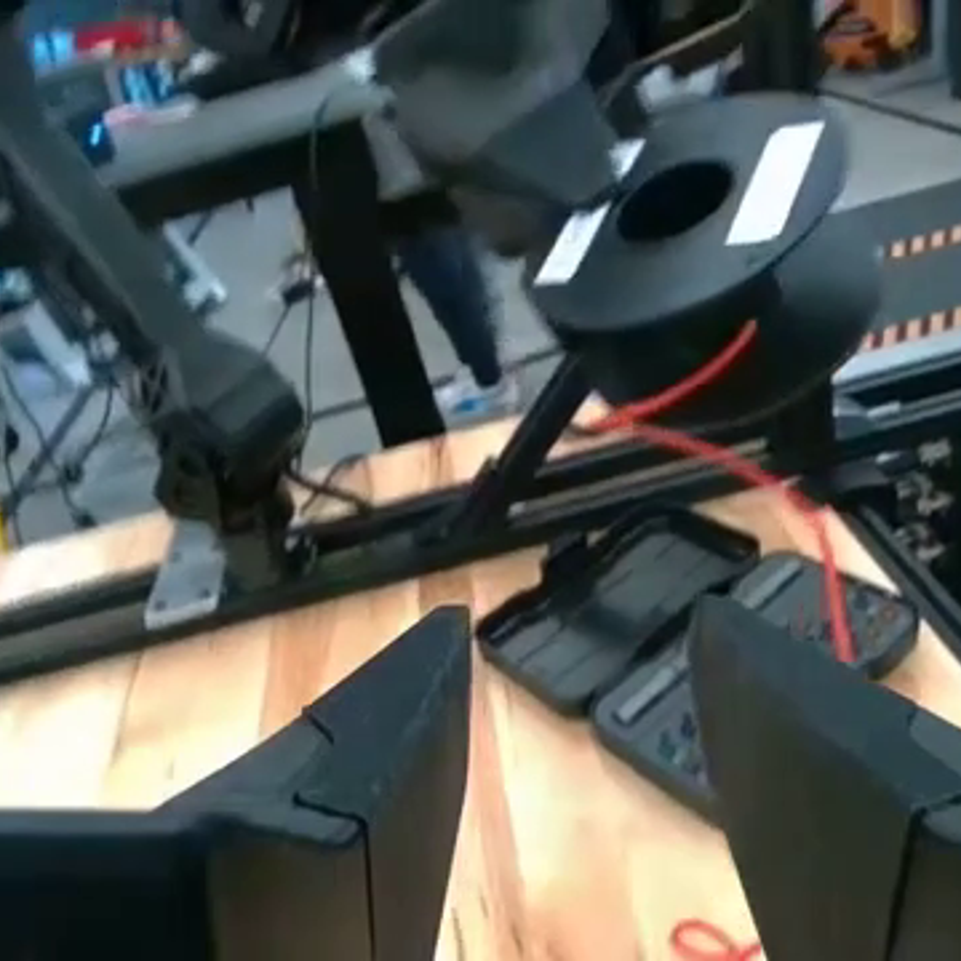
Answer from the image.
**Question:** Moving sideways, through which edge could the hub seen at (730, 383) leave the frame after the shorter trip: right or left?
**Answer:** right

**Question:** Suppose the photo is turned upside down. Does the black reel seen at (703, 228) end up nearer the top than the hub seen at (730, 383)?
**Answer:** no

